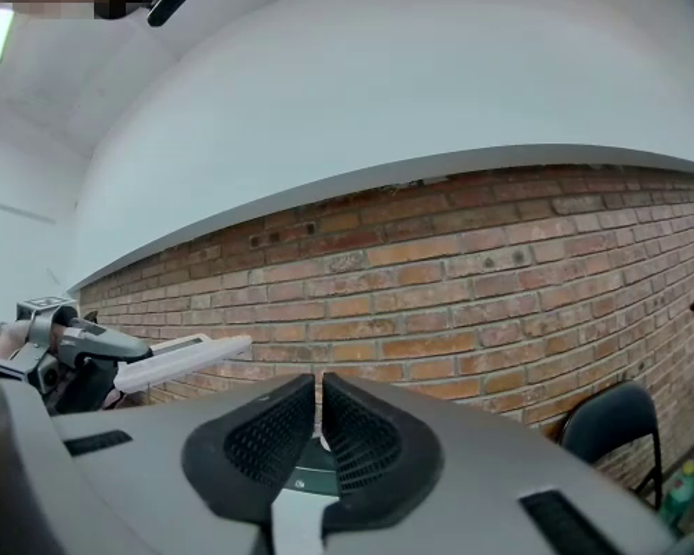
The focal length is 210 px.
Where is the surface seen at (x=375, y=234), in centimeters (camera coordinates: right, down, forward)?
(7.8, -11.8, 56.1)

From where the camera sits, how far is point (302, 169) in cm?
45.3

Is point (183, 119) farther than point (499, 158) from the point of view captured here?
Yes

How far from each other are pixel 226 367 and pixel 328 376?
2.317ft

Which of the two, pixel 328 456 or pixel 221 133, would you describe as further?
pixel 221 133

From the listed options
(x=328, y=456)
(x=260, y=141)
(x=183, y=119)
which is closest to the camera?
(x=328, y=456)

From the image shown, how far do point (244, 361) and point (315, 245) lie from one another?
442 mm

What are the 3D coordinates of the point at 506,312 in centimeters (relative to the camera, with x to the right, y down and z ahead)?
(40.2, 8.9, 46.4)

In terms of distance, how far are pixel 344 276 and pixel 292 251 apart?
181mm

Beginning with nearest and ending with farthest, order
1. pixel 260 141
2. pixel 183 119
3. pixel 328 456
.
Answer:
pixel 328 456 < pixel 260 141 < pixel 183 119

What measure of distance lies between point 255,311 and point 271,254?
0.19 meters

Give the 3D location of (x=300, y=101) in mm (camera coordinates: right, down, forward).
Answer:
(-114, -479, 452)

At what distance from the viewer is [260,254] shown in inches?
24.93

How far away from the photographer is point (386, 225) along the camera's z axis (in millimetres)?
556

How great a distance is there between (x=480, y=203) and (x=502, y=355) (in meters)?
0.40

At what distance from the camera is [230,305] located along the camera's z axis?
0.64 meters

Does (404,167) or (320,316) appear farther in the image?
(320,316)

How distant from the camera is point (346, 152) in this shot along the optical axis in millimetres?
431

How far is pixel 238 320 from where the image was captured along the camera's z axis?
2.051 feet

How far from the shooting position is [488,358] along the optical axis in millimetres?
461

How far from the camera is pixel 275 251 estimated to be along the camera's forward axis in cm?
62.1

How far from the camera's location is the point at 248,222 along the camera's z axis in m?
0.66

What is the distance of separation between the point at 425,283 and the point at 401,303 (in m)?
0.08
